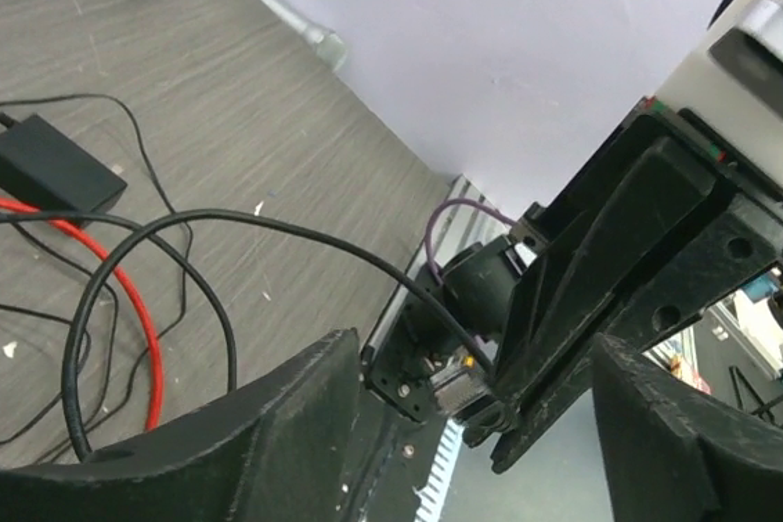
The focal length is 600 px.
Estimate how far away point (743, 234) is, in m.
0.179
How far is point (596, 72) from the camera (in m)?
0.741
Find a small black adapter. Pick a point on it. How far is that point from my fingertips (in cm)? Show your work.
Where the fingertips would meet: at (472, 337), depth ≈ 14.9 cm
Small black adapter: at (36, 164), depth ≈ 38.9 cm
Ahead = object depth - fingertip depth = 38.9 - 14.9 = 24.0 cm
Right of the fingertips ≈ -29.1 cm
Down from the fingertips ≈ -8.5 cm
Distance = sqrt(ahead^2 + right^2 + down^2) = sqrt(24.0^2 + (-29.1)^2 + (-8.5)^2) = 38.7 cm
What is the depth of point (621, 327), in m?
0.200
